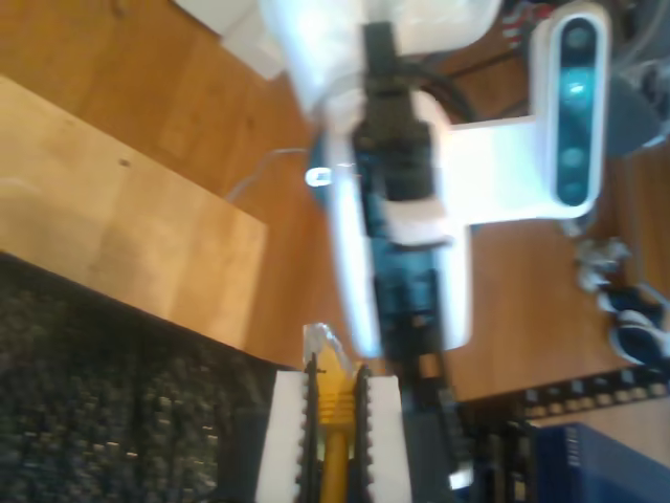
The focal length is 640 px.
Q1. Estimate how far from the lens the spot at 637,169 is. (in metres) Just the number.
A1. 2.67

Q2. Camera distance of the spot at 254,91 (metres)? Just the number.
A2. 1.74

Q3. What's the depth to the spot at 148,101 (metres)? Just the number.
A3. 1.49

Q4. Of the spot at 478,297 and the spot at 108,433, which sits deeper in the scene?
A4. spot at 478,297

Q5. How much distance lies between the spot at 254,91 and the spot at 148,101, point to point (metres)? Just the number.
A5. 0.34

Q6. i need the depth for the spot at 56,176
(in metres) Just the number.
A6. 0.63

